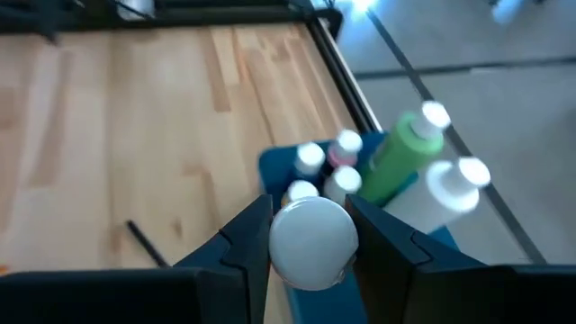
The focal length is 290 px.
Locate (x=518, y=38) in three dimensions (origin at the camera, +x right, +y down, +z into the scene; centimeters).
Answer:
(185.4, -96.6, 230.8)

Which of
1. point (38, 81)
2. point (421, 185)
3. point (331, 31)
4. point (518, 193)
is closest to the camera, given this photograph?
point (421, 185)

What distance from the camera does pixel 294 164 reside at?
0.310 metres

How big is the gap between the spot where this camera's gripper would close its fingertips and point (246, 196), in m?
0.270

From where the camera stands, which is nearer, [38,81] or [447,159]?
[38,81]

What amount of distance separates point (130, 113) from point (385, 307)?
0.428 meters

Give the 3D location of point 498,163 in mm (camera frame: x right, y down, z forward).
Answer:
(1161, 21, 1590)

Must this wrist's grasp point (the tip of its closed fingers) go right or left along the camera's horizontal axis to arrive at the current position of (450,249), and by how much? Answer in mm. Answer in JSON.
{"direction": "right", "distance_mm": 26}

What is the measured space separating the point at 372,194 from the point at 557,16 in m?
3.457

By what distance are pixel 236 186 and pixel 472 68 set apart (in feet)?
7.259

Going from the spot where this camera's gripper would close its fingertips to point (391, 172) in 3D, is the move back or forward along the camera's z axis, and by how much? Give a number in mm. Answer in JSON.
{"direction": "forward", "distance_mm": 205}

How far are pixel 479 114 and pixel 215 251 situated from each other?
2103mm

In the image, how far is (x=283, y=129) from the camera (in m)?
0.435

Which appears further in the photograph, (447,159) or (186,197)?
(447,159)

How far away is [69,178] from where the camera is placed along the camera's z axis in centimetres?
34.8

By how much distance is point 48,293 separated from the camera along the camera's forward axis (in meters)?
0.034

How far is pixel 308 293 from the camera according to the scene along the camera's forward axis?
0.321 meters

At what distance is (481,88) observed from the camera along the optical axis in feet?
6.252

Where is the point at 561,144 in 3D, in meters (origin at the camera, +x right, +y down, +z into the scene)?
(1.654, -0.090, 1.744)

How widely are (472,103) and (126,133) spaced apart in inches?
79.22

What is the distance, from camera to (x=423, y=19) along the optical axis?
2.244m

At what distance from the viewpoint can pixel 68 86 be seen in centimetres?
41.7

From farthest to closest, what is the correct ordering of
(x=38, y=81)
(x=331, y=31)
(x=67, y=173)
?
(x=331, y=31) > (x=38, y=81) > (x=67, y=173)

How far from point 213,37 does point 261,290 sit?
520 millimetres

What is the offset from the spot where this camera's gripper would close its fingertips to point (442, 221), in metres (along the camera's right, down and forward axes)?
(0.133, 0.039, 0.159)

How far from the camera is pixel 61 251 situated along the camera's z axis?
12.04 inches

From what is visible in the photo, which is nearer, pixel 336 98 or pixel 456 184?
pixel 456 184
